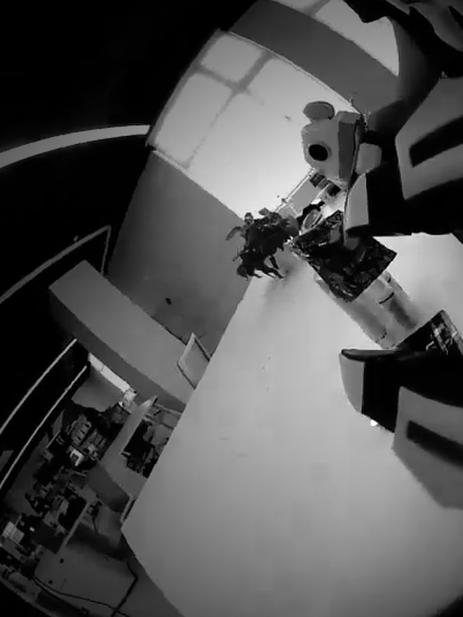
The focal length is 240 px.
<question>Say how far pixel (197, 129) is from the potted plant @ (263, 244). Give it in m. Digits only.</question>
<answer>2.08</answer>
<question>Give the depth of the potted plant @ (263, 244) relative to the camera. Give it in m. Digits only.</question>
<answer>1.05</answer>
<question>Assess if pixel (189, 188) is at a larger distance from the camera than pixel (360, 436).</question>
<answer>Yes</answer>
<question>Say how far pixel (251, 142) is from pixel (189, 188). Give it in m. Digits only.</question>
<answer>0.92</answer>
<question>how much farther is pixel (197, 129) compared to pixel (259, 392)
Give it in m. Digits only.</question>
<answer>1.52</answer>
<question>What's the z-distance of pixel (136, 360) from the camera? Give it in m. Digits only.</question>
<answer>2.73</answer>
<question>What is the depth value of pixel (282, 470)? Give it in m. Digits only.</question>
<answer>0.35</answer>
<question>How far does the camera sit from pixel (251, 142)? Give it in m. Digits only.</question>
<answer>2.09</answer>
